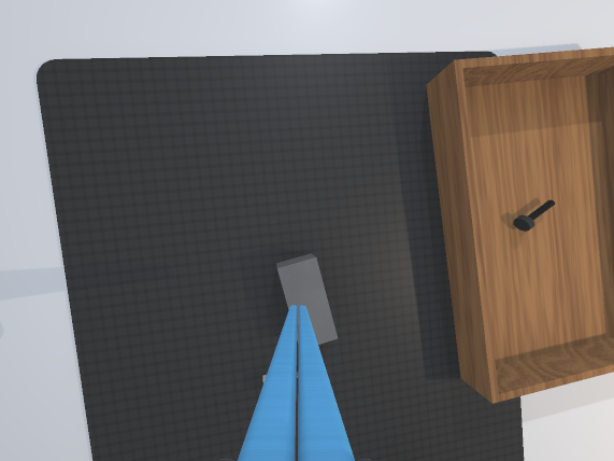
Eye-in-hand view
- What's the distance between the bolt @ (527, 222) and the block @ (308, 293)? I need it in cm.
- 20.6 centimeters.
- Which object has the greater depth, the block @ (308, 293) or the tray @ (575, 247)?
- The tray.
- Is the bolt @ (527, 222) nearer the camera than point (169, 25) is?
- No.
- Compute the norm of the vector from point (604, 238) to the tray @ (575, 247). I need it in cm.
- 3.4 centimeters.
